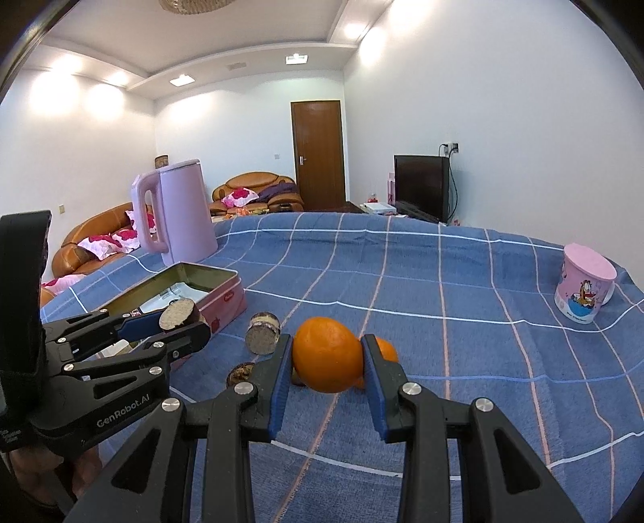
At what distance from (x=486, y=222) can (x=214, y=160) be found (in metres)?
4.192

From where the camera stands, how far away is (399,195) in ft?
6.686

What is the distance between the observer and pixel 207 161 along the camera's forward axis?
368.6cm

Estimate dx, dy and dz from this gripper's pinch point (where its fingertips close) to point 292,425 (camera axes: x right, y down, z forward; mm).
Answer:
(-25, 74, 30)

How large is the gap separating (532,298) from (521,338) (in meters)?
0.119

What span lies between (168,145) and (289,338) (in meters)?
4.960

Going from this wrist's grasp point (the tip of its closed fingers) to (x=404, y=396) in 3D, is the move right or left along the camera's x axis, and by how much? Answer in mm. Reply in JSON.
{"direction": "right", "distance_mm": 25}

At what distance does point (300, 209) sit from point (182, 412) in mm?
3419

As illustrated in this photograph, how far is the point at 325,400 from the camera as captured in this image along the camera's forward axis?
18.0 centimetres

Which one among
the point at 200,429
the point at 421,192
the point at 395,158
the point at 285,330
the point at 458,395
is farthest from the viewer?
the point at 395,158

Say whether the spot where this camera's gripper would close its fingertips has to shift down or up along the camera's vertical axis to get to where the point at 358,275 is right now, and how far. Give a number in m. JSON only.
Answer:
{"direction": "up", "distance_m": 0.038}

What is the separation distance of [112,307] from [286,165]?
4.271 metres

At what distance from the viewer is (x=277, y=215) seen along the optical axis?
1.672ft

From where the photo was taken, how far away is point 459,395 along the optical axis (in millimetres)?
163

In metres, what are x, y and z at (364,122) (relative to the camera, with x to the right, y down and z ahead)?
(0.564, -2.172, 2.951)

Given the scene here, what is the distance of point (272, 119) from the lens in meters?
3.604

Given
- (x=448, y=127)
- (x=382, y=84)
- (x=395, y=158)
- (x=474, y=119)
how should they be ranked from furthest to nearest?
(x=382, y=84)
(x=395, y=158)
(x=448, y=127)
(x=474, y=119)

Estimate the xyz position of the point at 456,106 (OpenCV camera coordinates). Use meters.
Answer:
(0.880, -1.134, 1.182)

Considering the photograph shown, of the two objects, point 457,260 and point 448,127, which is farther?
point 448,127

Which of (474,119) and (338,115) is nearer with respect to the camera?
(474,119)

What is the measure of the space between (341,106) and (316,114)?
0.470 metres

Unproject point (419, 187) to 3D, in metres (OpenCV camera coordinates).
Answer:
(0.715, -0.674, 1.689)

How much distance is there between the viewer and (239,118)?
3486 mm

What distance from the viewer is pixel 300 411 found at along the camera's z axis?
171 mm

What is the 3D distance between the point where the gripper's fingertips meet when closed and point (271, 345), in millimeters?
118

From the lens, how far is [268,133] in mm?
3704

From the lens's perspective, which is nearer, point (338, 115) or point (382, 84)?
point (382, 84)
